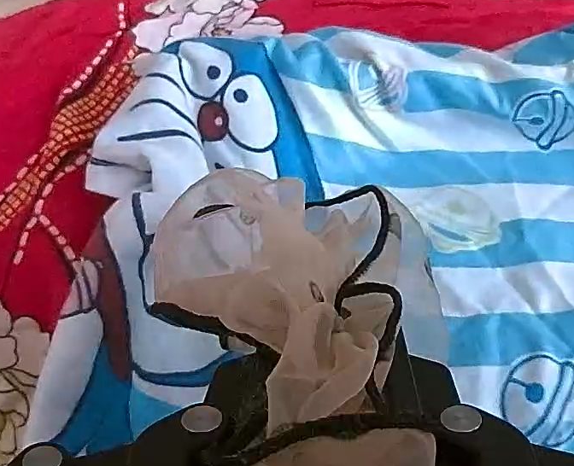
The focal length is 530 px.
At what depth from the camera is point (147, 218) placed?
17.0cm

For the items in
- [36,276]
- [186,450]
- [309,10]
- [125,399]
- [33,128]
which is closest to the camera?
[186,450]

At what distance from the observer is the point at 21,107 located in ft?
0.892

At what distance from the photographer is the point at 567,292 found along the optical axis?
0.623ft

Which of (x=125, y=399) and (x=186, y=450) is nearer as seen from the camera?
(x=186, y=450)

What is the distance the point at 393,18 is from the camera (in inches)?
12.50

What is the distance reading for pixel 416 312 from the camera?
5.02 inches

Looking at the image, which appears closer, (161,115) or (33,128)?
(161,115)

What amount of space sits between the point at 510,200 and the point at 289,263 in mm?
158

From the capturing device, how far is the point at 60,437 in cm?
13.5

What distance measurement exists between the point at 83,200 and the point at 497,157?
0.193m

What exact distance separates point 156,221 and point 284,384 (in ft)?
0.340

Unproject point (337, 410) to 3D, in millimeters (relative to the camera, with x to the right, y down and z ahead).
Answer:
(8, 29, 82)

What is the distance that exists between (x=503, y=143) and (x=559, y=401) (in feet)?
0.418

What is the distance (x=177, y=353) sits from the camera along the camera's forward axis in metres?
0.186

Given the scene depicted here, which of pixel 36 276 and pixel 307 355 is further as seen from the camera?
pixel 36 276

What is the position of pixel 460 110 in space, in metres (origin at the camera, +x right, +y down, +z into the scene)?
(0.081, -0.057, 0.232)

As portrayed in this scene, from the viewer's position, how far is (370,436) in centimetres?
7.7

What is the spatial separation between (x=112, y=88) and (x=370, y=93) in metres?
0.144

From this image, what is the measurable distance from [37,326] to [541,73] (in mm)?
250

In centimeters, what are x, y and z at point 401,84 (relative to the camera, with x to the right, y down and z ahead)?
(5.2, -6.8, 23.1)

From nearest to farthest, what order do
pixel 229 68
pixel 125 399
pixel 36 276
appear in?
1. pixel 125 399
2. pixel 36 276
3. pixel 229 68

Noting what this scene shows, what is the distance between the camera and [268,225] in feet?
0.340
